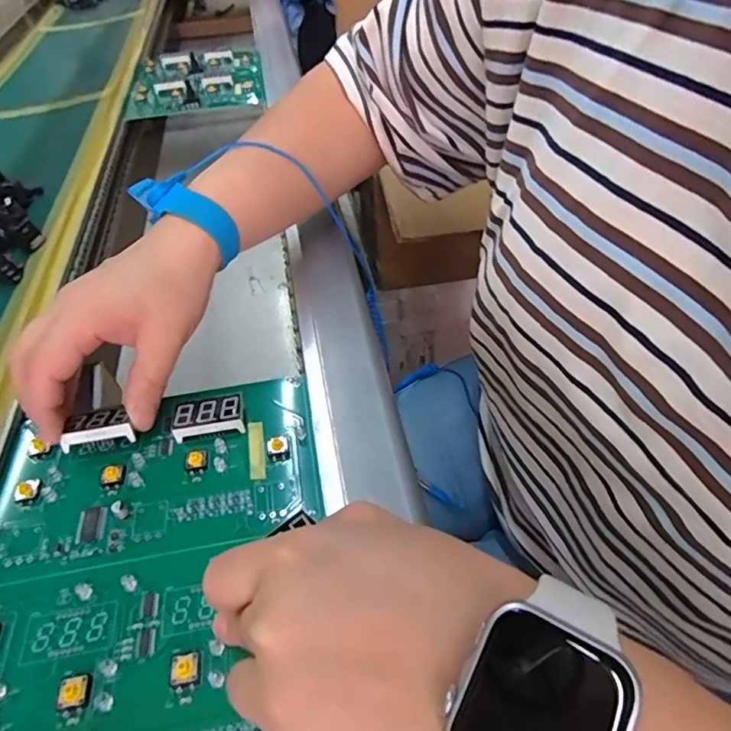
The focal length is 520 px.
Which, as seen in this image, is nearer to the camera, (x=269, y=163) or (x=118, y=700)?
(x=118, y=700)

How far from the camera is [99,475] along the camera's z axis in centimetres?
28.3

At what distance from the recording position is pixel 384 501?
25.6cm

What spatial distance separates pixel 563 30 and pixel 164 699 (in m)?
0.325

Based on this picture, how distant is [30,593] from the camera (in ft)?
0.794

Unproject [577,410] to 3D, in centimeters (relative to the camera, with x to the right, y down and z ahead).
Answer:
(9.7, 2.0, 24.0)

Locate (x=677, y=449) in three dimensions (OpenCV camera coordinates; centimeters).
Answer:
(11.5, 3.1, 19.4)

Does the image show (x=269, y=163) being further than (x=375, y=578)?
Yes

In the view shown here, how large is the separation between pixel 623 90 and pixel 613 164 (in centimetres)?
2.7

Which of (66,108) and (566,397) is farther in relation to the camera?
(66,108)

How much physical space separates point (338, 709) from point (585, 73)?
248 mm

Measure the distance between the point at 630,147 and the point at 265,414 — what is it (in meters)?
0.223

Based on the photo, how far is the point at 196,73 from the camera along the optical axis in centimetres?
69.0

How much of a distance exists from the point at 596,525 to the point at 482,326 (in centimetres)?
11.7

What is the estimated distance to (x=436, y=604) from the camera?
147 mm

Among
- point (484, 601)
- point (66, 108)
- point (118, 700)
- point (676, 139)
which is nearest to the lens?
point (484, 601)

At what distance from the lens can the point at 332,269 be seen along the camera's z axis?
1.292ft

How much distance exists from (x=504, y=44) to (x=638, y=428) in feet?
0.637

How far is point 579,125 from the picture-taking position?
21.5cm

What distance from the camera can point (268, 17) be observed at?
0.902 m

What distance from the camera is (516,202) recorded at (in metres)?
0.261

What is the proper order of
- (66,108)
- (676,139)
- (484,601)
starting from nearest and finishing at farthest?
(484,601)
(676,139)
(66,108)

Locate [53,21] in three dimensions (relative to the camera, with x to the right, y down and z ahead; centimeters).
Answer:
(-53.0, -58.6, 89.2)
